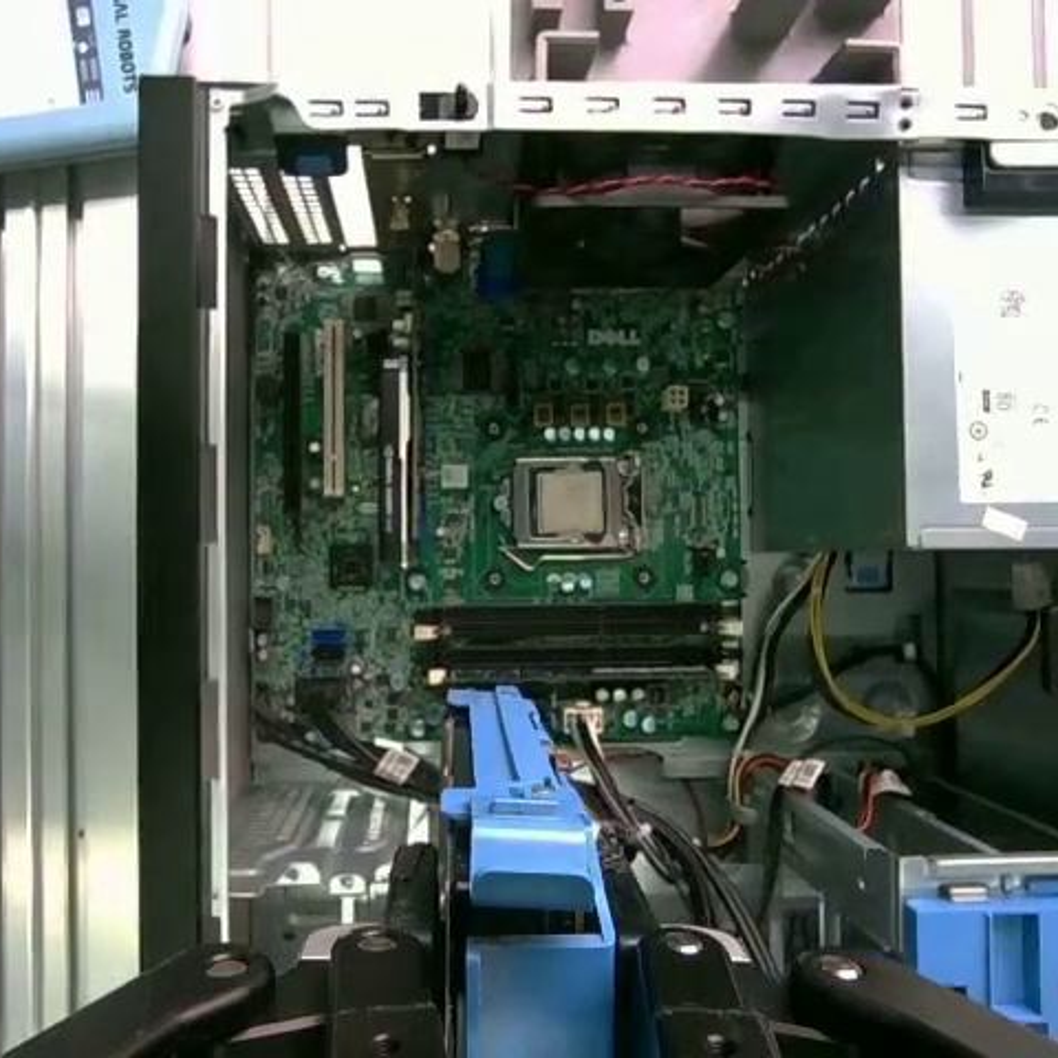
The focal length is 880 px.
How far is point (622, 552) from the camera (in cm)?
43.6
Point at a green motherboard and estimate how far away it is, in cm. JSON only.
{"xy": [565, 419], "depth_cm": 43.8}
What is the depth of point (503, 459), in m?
0.437
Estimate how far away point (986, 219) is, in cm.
30.3
